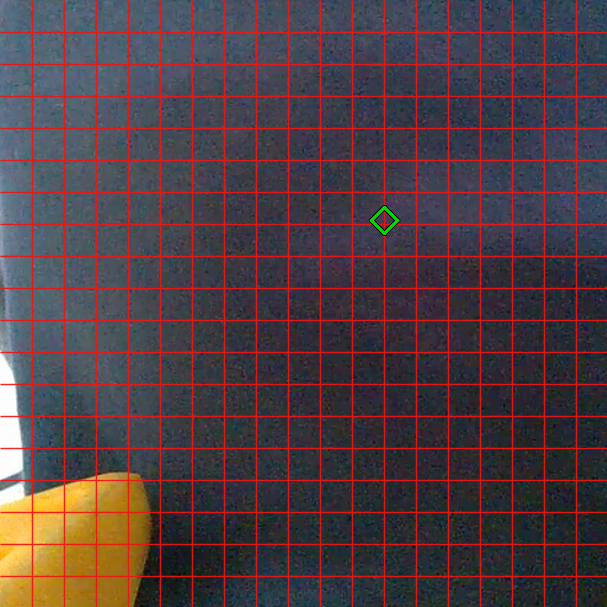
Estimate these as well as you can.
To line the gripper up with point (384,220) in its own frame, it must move four centimetres up.
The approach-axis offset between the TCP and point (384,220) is three centimetres.
